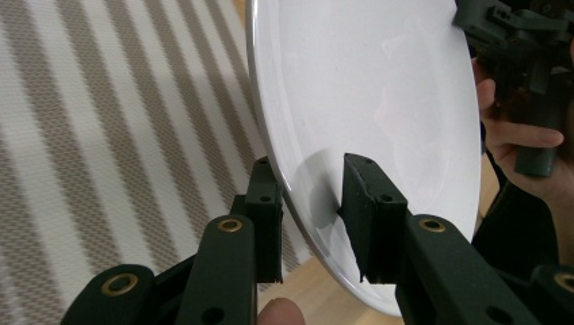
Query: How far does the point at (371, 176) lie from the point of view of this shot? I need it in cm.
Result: Relative to the camera, the point at (371, 176) sits at a depth of 8.4 centimetres.
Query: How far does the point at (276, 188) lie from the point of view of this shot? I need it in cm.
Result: Relative to the camera, the point at (276, 188) sits at a depth of 8.1 centimetres.
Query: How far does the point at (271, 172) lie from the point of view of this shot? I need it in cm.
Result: Relative to the camera, the point at (271, 172) sits at a depth of 9.0 centimetres.
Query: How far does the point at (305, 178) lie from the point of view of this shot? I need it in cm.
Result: Relative to the camera, the point at (305, 178) sits at a depth of 9.7 centimetres.
